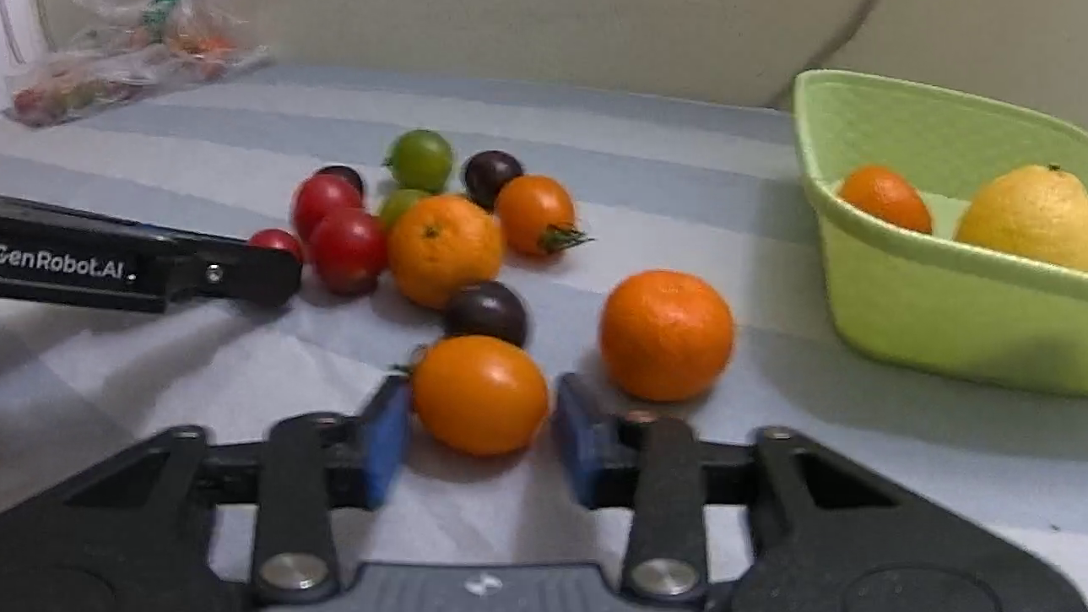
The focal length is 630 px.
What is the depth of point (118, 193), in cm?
31.8
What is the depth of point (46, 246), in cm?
11.8
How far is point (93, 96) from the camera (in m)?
0.464
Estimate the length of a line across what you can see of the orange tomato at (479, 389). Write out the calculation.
Physical size ≈ 2.9 cm
Edges: (479, 334), (479, 457)
Size in pixels = 457 − 334 = 123 px
